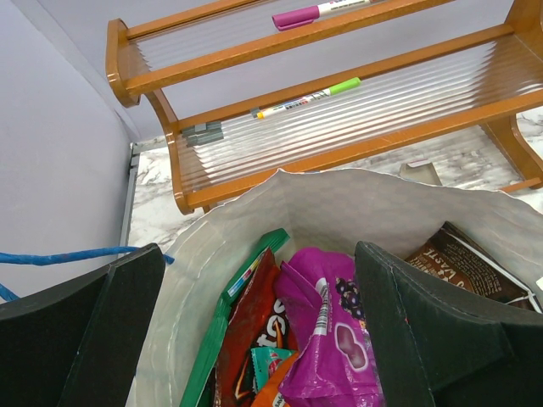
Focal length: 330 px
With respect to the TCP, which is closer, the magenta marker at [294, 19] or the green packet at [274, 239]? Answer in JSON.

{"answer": "green packet"}

